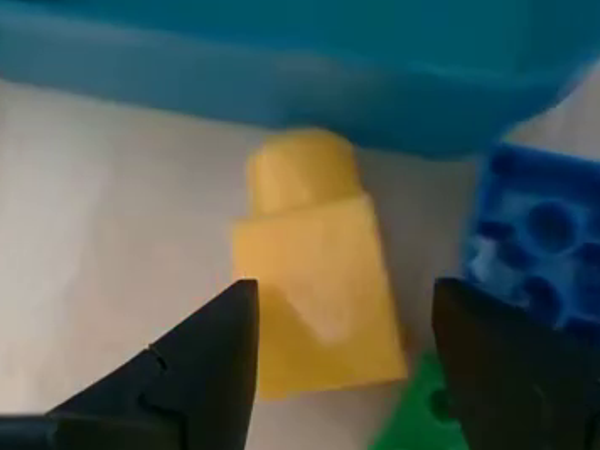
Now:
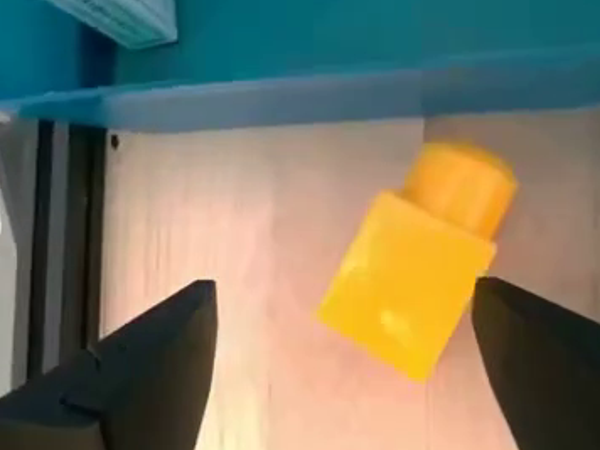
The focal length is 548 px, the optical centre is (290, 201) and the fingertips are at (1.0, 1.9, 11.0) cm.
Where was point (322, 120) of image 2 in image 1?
[180, 108]
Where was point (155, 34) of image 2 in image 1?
out of view
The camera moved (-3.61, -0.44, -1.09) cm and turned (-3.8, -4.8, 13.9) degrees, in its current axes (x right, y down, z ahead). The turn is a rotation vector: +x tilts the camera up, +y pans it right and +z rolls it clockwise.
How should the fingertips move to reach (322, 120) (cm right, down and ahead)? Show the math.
Match in image 1: (180, 108)
Lens distortion: small
Corrected for the turn = (180, 108) rotated by (3.8, 4.8, -13.9) degrees = (202, 96)
Shift in x = 202 - 322 = -120 px
Pixels from centre = 202 - 290 = -88 px
Depth = (focal length * move right - pixels from centre * move ahead) / shift = (548 * (-3.61) - (-88) * (-1.09)) / (-120) = (-1978.28 - 95.92) / (-120) = -2074.2 / (-120) = 17.3 cm
Right of the camera = (x - centre x) * depth / focal length = (322 - 290) * 17.3 / 548 = 1.0 cm
Down from the camera = (y - centre y) * depth / focal length = (120 - 201) * 17.3 / 548 = -2.6 cm
Offset = (right, down, depth) - fingertips = (1.0, -2.6, 17.3) - (1.0, 1.9, 11.0) = (0.0, -4.5, 6.3) cm
If I closed now, would that point be between the fingertips? no
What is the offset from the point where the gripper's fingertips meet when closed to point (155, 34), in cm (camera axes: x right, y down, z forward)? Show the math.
Match in image 1: out of view, so can't triangulate
Depth by eye ≈ 18.4 cm
Right of the camera = (x - centre x) * depth / focal length = (155 - 290) * 18.4 / 548 = -4.5 cm
Down from the camera = (y - centre y) * depth / focal length = (34 - 201) * 18.4 / 548 = -5.6 cm
Offset = (right, down, depth) - fingertips = (-4.5, -5.6, 18.4) - (1.0, 1.9, 11.0) = (-5.5, -7.5, 7.4) cm
If I closed now, would that point be between the fingertips? no
